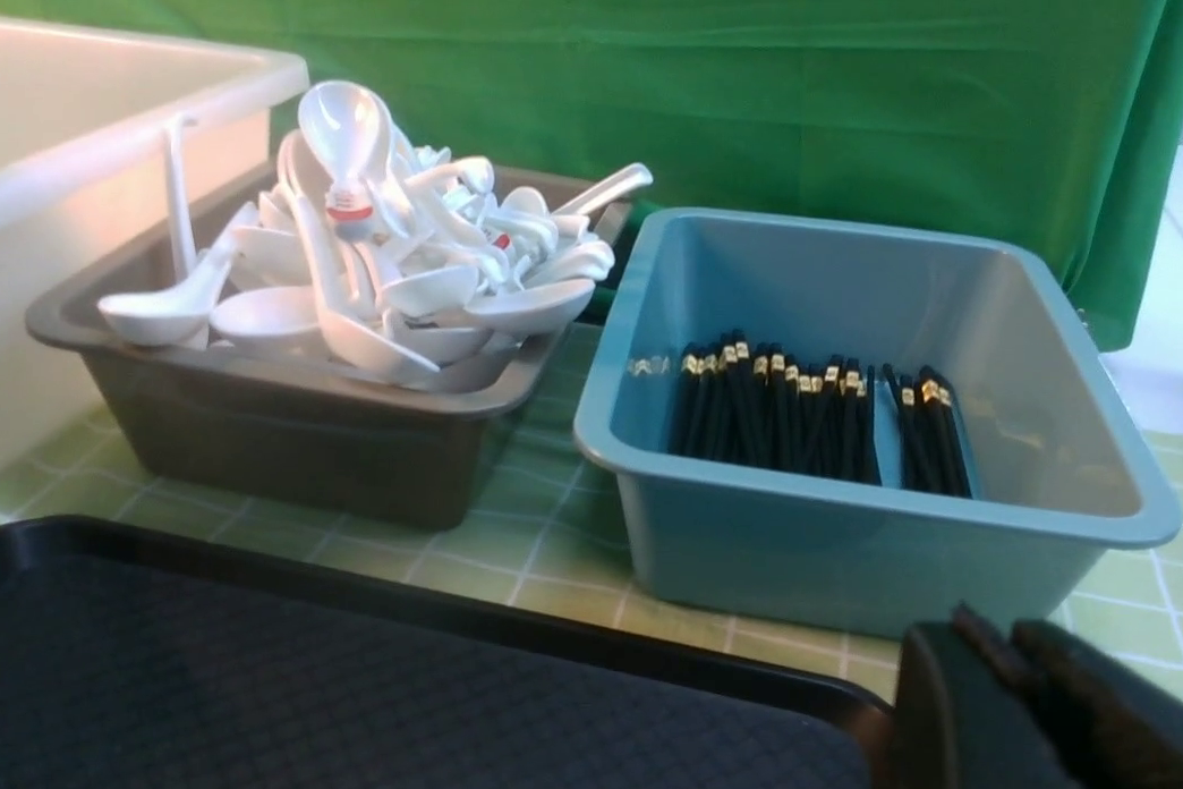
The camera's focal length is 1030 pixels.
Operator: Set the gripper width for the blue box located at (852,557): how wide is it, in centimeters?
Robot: 23.1 cm.
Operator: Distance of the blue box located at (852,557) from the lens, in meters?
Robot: 0.410 m.
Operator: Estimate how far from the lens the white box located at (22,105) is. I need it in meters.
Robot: 0.719 m.
